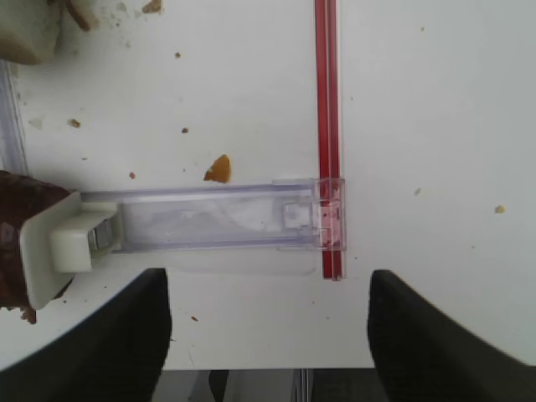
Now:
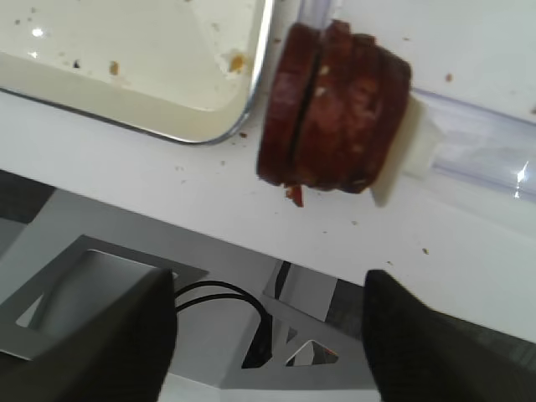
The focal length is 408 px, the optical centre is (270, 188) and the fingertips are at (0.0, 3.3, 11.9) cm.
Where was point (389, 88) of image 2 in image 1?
[19, 213]
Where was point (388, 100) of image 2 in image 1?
[12, 223]
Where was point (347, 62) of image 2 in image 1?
out of view
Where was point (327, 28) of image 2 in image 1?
out of view
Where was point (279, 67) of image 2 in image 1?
out of view
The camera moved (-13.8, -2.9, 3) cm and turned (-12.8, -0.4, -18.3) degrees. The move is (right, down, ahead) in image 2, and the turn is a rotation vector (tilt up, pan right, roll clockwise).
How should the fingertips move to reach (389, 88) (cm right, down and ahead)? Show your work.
Same point in image 1: (19, 213)
Lens distortion: small
With the camera's turn undone = (19, 213) rotated by (12.8, 0.4, 18.3) degrees = (34, 40)
Disparity in x = 34 − 389 = -355 px
Pixels from centre = 34 − 270 = -236 px
Depth = (focal length × move right − pixels from centre × move ahead) / disparity = (408 × (-13.8) − (-236) × 3) / (-355) = (-5630.4 − (-708)) / (-355) = -4922.4 / (-355) = 13.9 cm
Right of the camera = (x − centre x) × depth / focal length = (389 − 270) × 13.9 / 408 = 4.1 cm
Down from the camera = (y − centre y) × depth / focal length = (88 − 188) × 13.9 / 408 = -3.4 cm
From the fingertips = (right, down, depth) − fingertips = (4.1, -3.4, 13.9) − (0.0, 3.3, 11.9) = (4.1, -6.7, 2.0) cm
If I closed now, would that point be between the fingertips? no
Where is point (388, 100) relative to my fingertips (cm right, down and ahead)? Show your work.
Same point in image 1: (12, 223)
Lens distortion: small
With the camera's turn undone = (12, 223) rotated by (12.8, 0.4, 18.3) degrees = (25, 48)
Disparity in x = 25 − 388 = -363 px
Pixels from centre = 25 − 270 = -245 px
Depth = (focal length × move right − pixels from centre × move ahead) / disparity = (408 × (-13.8) − (-245) × 3) / (-363) = (-5630.4 − (-735)) / (-363) = -4895.4 / (-363) = 13.5 cm
Right of the camera = (x − centre x) × depth / focal length = (388 − 270) × 13.5 / 408 = 3.9 cm
Down from the camera = (y − centre y) × depth / focal length = (100 − 188) × 13.5 / 408 = -2.9 cm
From the fingertips = (right, down, depth) − fingertips = (3.9, -2.9, 13.5) − (0.0, 3.3, 11.9) = (3.9, -6.2, 1.6) cm
If I closed now, would that point be between the fingertips? no
